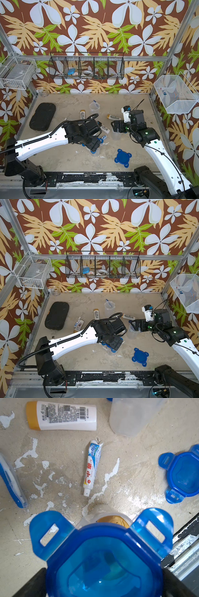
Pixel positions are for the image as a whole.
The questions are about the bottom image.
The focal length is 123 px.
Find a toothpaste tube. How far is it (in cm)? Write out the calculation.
Location: (93, 468)
Edge pixels: (86, 496), (96, 438)
Apparent span = sqrt((96 - 86)^2 + (496 - 438)^2) = 59 px
Actual span: about 10.9 cm
Depth = focal length * actual span / apparent span = 123 * 10.9 / 59 = 22.7 cm
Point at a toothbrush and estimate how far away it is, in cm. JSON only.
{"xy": [7, 479], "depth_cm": 22.2}
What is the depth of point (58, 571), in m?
0.09
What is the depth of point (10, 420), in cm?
22.5
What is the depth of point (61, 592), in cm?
8.7
